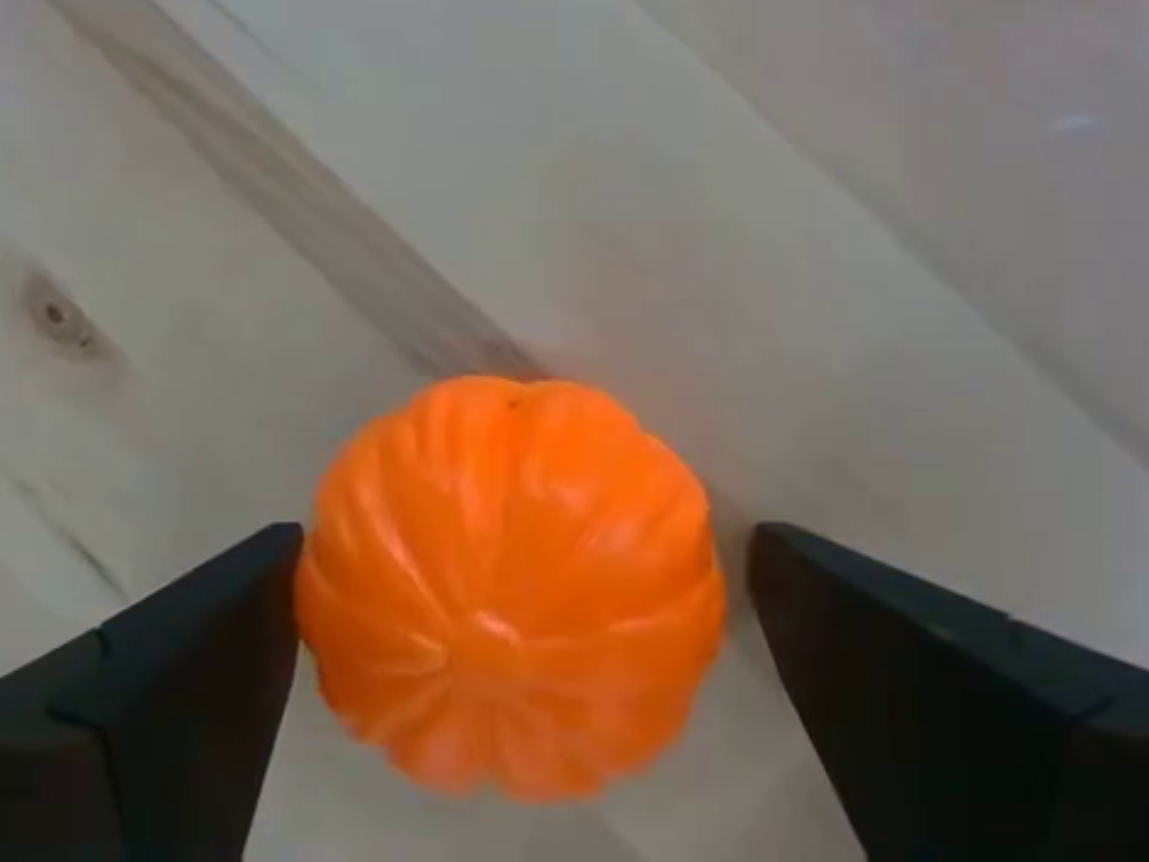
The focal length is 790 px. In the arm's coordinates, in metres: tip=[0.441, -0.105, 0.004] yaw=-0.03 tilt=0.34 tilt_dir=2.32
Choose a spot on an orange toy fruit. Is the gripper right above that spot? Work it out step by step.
Orange toy fruit: at (511, 583)
Going straight down, the gripper lands at: (555, 556)
Offset right in the picture ≈ -0.001 m
Offset up in the picture ≈ 0.003 m
Picture right, in the arm's axes = (cos(yaw), sin(yaw)) = (cos(-0.03), sin(-0.03)) = (1.000, -0.030)
Picture up, in the arm's axes = (-sin(yaw), cos(yaw)) = (0.030, 1.000)
Move = offset right × picture right + offset up × picture up = -0.001 × (1.000, -0.030) + 0.003 × (0.030, 1.000) = (-0.001, 0.003) m
Goal = tip + move = (0.441, -0.105) + (-0.001, 0.003) = (0.440, -0.102) m
Distance to move = √((-0.001)² + 0.003²) = 0.003 m
Lined up (within 0.02 m)? 0.003 < 0.02, so yes
